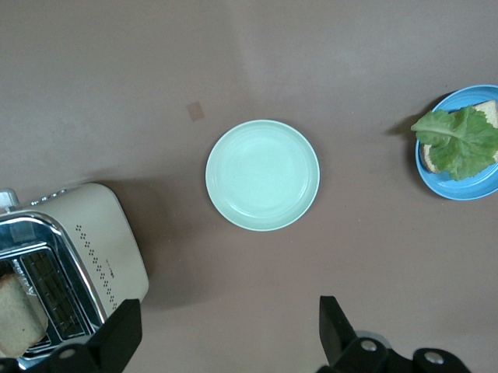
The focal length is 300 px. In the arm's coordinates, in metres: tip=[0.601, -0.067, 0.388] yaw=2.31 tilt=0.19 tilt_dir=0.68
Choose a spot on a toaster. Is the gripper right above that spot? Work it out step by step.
Toaster: pixel (68, 244)
Where the gripper would land: (247, 165)
Gap right in the image ≈ -0.234 m
Gap up in the image ≈ -0.067 m
Image right, in the arm's axes = (cos(yaw), sin(yaw)) = (cos(2.31), sin(2.31)) = (-0.674, 0.739)
Image up, in the arm's axes = (-sin(yaw), cos(yaw)) = (-0.739, -0.674)
Move = gap right × image right + gap up × image up = -0.234 × (-0.674, 0.739) + (-0.067) × (-0.739, -0.674) = (0.207, -0.128) m
New position = tip + move = (0.601, -0.067) + (0.207, -0.128) = (0.808, -0.195) m
Distance to move = √(0.207² + (-0.128)²) = 0.243 m
Lined up (within 0.02 m)? 0.243 ≥ 0.02, so no
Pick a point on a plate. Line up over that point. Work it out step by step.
Plate: pixel (261, 167)
Where the gripper would land: (247, 165)
Gap right in the image ≈ 0.026 m
Gap up in the image ≈ -0.004 m
Image right, in the arm's axes = (cos(yaw), sin(yaw)) = (cos(2.31), sin(2.31)) = (-0.674, 0.739)
Image up, in the arm's axes = (-sin(yaw), cos(yaw)) = (-0.739, -0.674)
Move = gap right × image right + gap up × image up = 0.026 × (-0.674, 0.739) + (-0.004) × (-0.739, -0.674) = (-0.015, 0.022) m
New position = tip + move = (0.601, -0.067) + (-0.015, 0.022) = (0.586, -0.045) m
Distance to move = √((-0.015)² + 0.022²) = 0.027 m
Lined up before the move (within 0.02 m)? 0.027 ≥ 0.02, so no
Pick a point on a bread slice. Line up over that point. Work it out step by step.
Bread slice: pixel (23, 324)
Where the gripper would land: (247, 165)
Gap right in the image ≈ -0.307 m
Gap up in the image ≈ -0.178 m
Image right, in the arm's axes = (cos(yaw), sin(yaw)) = (cos(2.31), sin(2.31)) = (-0.674, 0.739)
Image up, in the arm's axes = (-sin(yaw), cos(yaw)) = (-0.739, -0.674)
Move = gap right × image right + gap up × image up = -0.307 × (-0.674, 0.739) + (-0.178) × (-0.739, -0.674) = (0.338, -0.107) m
New position = tip + move = (0.601, -0.067) + (0.338, -0.107) = (0.939, -0.174) m
Distance to move = √(0.338² + (-0.107)²) = 0.355 m
Lined up before the move (within 0.02 m)? 0.355 ≥ 0.02, so no
